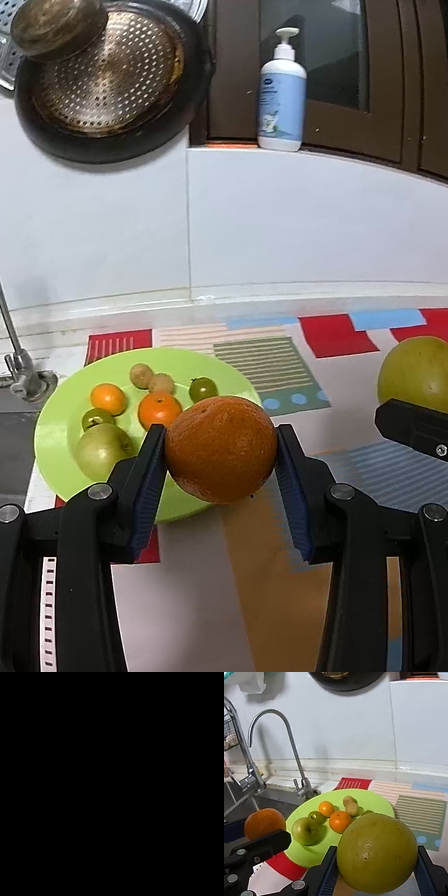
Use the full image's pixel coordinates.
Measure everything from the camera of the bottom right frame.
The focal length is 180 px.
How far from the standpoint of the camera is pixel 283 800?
539 millimetres

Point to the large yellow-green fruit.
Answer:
(377, 853)

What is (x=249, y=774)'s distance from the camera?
2.048 feet

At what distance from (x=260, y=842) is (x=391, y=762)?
0.360 m

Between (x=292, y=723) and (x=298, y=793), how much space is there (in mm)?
223

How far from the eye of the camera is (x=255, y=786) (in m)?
0.647

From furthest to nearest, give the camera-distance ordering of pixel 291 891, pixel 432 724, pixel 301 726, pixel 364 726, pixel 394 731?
pixel 301 726 → pixel 364 726 → pixel 394 731 → pixel 432 724 → pixel 291 891

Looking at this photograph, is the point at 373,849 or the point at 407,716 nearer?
the point at 373,849

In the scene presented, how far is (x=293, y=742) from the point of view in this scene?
0.429 meters

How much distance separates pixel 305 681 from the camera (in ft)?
1.415

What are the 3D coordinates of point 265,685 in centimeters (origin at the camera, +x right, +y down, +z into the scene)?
(-22.8, -29.4, 46.6)

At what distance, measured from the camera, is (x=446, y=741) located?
31.9 cm

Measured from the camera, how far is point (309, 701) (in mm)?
460

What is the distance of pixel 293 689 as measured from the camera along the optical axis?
466mm

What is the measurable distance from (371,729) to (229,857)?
0.380 meters

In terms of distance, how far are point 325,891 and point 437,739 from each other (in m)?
0.359

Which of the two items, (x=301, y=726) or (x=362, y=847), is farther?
(x=301, y=726)

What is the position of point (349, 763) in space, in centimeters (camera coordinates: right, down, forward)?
(3.4, -5.5, 49.1)
